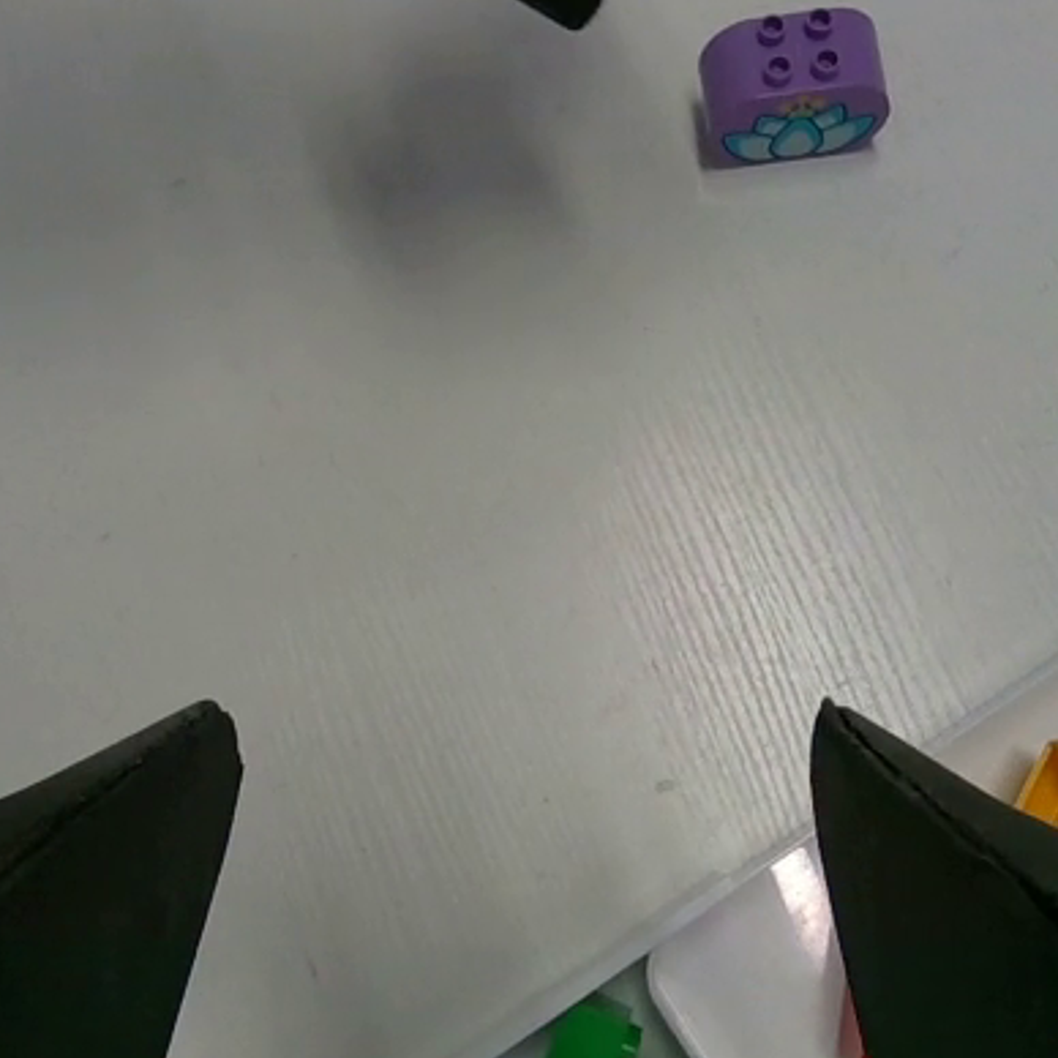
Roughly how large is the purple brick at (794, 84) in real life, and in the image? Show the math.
Actual span ~ 5.9 cm
Endpoints: (705, 96), (881, 74)
Apparent span = sqrt((881 - 705)**2 + (96 - 74)**2) = 177 px
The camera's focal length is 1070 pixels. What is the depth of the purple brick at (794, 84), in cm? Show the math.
Depth = focal length * actual span / apparent span = 1070 * 5.9 / 177 = 35.7 cm
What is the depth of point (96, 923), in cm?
10.6
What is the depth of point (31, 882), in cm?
9.3
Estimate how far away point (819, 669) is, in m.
0.352
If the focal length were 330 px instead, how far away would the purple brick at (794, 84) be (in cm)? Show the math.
Depth = focal length * actual span / apparent span = 330 * 5.9 / 177 = 11.0 cm
